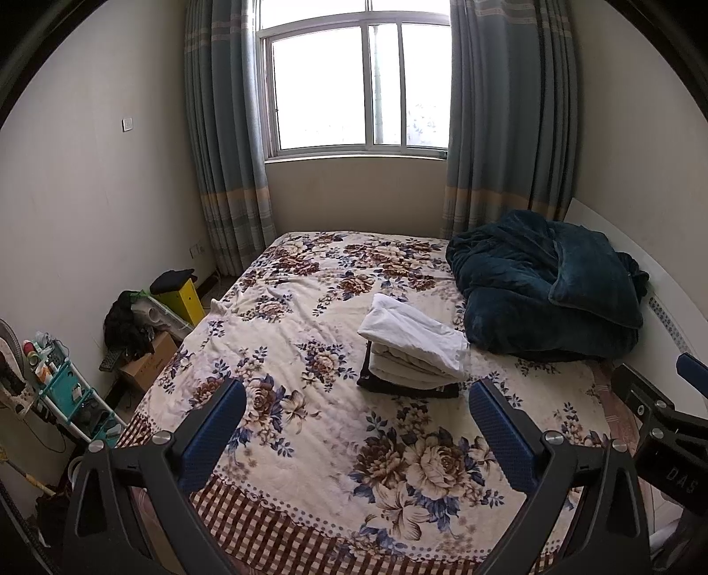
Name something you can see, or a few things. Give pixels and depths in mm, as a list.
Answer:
- bed [310,425]: 751 mm
- teal blanket [544,288]: 835 mm

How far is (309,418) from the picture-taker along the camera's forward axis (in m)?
0.770

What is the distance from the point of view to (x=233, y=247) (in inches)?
90.10

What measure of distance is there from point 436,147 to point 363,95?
669mm

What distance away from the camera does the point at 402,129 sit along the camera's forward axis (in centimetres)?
164.7

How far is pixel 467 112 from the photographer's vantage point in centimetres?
127.8

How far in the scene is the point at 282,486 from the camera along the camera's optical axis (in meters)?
0.581

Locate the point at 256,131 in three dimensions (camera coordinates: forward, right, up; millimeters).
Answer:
(1661, -741, 1259)

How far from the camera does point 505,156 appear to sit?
1355 millimetres

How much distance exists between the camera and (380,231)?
6.667 ft

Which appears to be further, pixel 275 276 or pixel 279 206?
pixel 279 206

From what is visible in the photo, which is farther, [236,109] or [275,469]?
[236,109]

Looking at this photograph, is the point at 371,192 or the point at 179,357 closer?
the point at 179,357

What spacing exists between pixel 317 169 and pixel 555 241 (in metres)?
1.643

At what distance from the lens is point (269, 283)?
4.650 ft

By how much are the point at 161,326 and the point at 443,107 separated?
8.017 feet

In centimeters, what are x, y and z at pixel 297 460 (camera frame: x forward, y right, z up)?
(65.4, -16.1, -45.3)

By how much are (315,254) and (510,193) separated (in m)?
1.382
